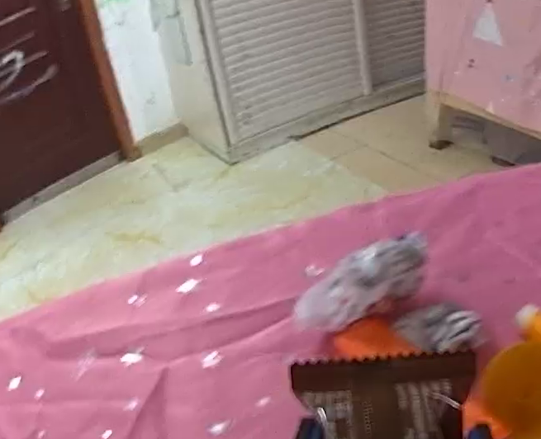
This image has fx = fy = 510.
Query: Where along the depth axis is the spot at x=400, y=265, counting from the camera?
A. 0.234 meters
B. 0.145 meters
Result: A
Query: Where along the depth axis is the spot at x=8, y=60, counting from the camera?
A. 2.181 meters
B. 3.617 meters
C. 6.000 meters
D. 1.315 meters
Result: A
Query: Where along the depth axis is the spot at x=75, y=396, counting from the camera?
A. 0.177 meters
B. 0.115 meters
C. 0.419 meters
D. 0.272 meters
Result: D
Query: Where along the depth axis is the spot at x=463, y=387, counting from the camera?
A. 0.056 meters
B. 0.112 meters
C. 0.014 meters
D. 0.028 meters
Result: B
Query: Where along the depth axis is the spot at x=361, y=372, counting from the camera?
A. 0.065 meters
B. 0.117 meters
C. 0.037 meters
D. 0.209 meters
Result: B
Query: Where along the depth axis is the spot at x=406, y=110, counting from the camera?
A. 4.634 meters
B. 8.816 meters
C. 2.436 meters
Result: C
